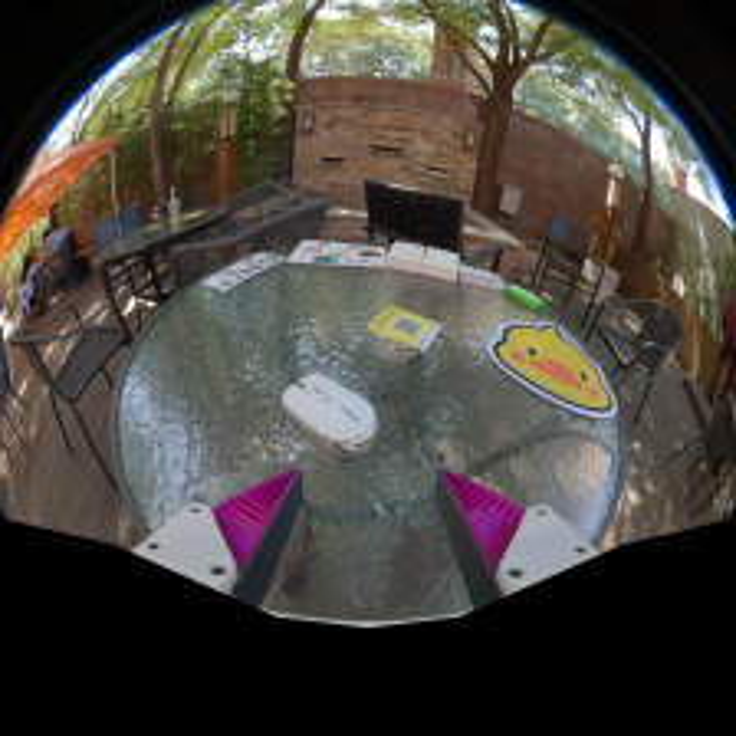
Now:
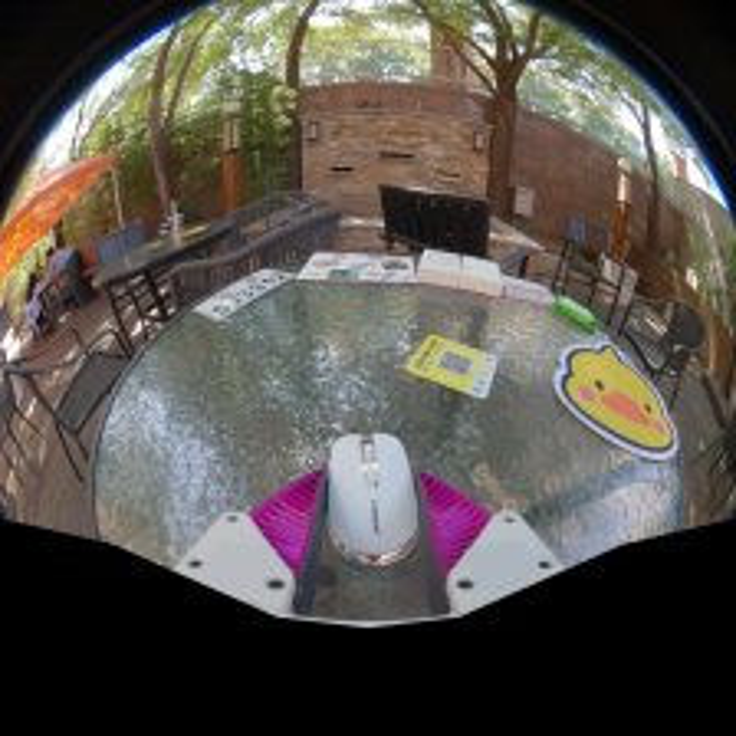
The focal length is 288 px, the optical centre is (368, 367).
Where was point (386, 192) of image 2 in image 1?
[370, 188]
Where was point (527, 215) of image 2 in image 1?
[512, 213]
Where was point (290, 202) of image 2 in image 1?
[281, 190]
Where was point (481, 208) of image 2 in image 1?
[455, 206]
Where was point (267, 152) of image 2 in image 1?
[261, 141]
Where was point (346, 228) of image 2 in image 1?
[333, 218]
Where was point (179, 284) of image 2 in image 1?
[177, 265]
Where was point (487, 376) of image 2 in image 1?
[430, 336]
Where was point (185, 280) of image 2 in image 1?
[183, 262]
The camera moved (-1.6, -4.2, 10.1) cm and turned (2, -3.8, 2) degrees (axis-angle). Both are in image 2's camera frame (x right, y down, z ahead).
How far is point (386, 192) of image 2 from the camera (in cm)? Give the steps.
Same point in image 1: (370, 188)
Lens distortion: too large to triangulate
Depth ≈ 98.5 cm
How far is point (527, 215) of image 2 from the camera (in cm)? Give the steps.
Same point in image 1: (512, 213)
Lens distortion: too large to triangulate
Depth ≈ 344.9 cm
